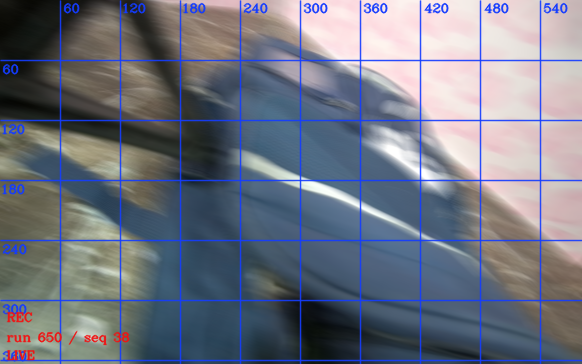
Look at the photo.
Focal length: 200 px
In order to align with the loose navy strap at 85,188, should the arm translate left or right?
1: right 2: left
2
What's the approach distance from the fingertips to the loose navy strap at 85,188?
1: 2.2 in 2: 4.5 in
2
